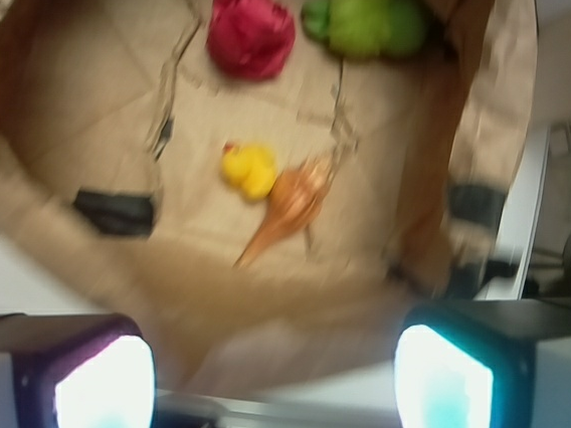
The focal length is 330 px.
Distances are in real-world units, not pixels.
**What is the Euclidean distance between point 201,187 and point 326,111?**
About 3.6 inches.

**Is point 477,55 more than 3.9 inches from where the picture was taken? True or false?**
True.

**please estimate depth for point 326,111**
About 8.4 inches.

**For the log: distance between point 5,91 and point 383,238?**
About 9.6 inches.

